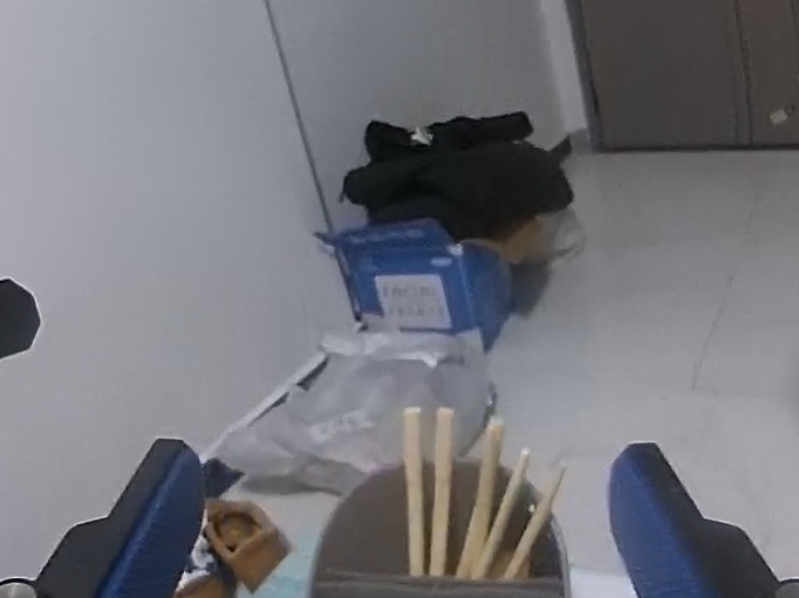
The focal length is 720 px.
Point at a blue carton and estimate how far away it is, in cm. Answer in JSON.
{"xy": [412, 277], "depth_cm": 150.0}
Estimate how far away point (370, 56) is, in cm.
166.1
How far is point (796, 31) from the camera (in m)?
2.09
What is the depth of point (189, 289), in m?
1.23
